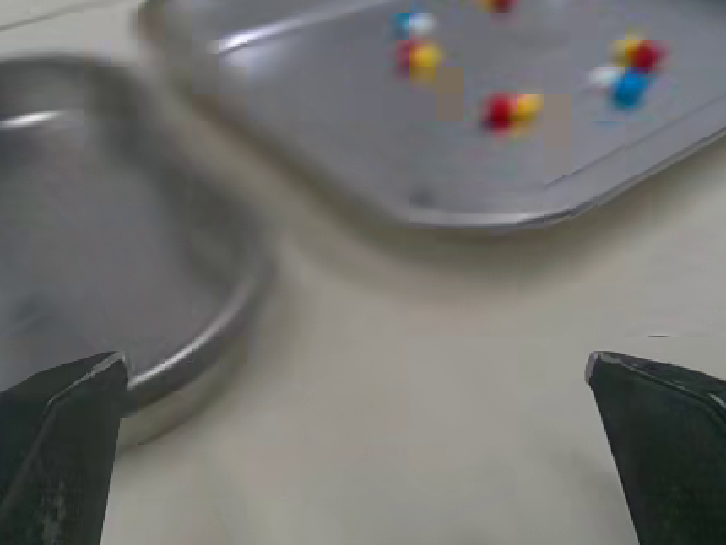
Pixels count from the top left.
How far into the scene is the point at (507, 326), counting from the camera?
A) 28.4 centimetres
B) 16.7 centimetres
B
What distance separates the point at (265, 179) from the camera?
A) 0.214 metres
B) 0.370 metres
A
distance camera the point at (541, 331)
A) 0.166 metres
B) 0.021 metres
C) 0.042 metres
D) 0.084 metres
A
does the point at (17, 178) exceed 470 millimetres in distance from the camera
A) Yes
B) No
B
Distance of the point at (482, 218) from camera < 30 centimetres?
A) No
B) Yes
B
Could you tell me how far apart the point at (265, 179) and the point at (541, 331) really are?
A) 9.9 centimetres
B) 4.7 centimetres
A
